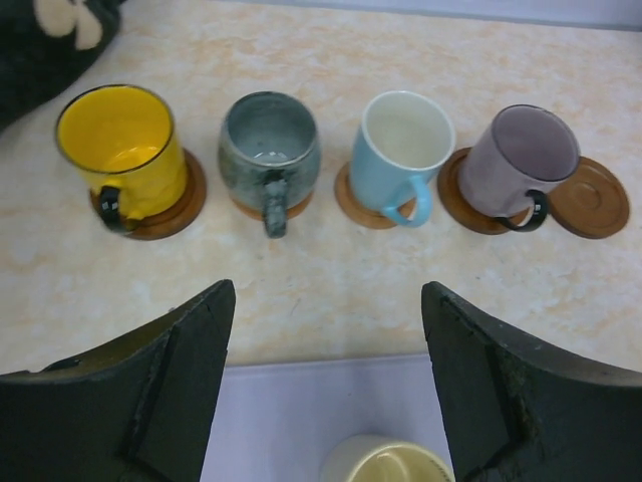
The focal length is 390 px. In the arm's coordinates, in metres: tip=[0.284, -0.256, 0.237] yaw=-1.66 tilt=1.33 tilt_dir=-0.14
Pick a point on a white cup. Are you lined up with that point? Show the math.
White cup: pixel (364, 457)
Where the gripper would land if it went straight down: (289, 370)
Offset right in the image ≈ 0.042 m
Offset up in the image ≈ -0.063 m
Image right, in the arm's axes = (cos(yaw), sin(yaw)) = (cos(-1.66), sin(-1.66)) = (-0.089, -0.996)
Image up, in the arm's axes = (-sin(yaw), cos(yaw)) = (0.996, -0.089)
Move = offset right · image right + offset up · image up = 0.042 · (-0.089, -0.996) + (-0.063) · (0.996, -0.089) = (-0.066, -0.036) m
Goal = tip + move = (0.284, -0.256) + (-0.066, -0.036) = (0.218, -0.292) m
Length of the move = √((-0.066)² + (-0.036)²) = 0.075 m
Lined up (within 0.02 m)? 0.075 ≥ 0.02, so no
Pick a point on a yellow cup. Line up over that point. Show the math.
Yellow cup: pixel (114, 131)
Where the gripper would land if it went straight down: (289, 370)
Offset right in the image ≈ -0.167 m
Offset up in the image ≈ 0.189 m
Image right, in the arm's axes = (cos(yaw), sin(yaw)) = (cos(-1.66), sin(-1.66)) = (-0.089, -0.996)
Image up, in the arm's axes = (-sin(yaw), cos(yaw)) = (0.996, -0.089)
Move = offset right · image right + offset up · image up = -0.167 · (-0.089, -0.996) + 0.189 · (0.996, -0.089) = (0.203, 0.150) m
Goal = tip + move = (0.284, -0.256) + (0.203, 0.150) = (0.487, -0.106) m
Length of the move = √(0.203² + 0.150²) = 0.252 m
Lined up before moving (within 0.02 m)? 0.252 ≥ 0.02, so no
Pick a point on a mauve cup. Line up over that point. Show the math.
Mauve cup: pixel (527, 153)
Where the gripper would land if it went straight down: (289, 370)
Offset right in the image ≈ 0.239 m
Offset up in the image ≈ 0.219 m
Image right, in the arm's axes = (cos(yaw), sin(yaw)) = (cos(-1.66), sin(-1.66)) = (-0.089, -0.996)
Image up, in the arm's axes = (-sin(yaw), cos(yaw)) = (0.996, -0.089)
Move = offset right · image right + offset up · image up = 0.239 · (-0.089, -0.996) + 0.219 · (0.996, -0.089) = (0.197, -0.258) m
Goal = tip + move = (0.284, -0.256) + (0.197, -0.258) = (0.481, -0.514) m
Length of the move = √(0.197² + (-0.258)²) = 0.325 m
Lined up before moving (within 0.02 m)? 0.325 ≥ 0.02, so no
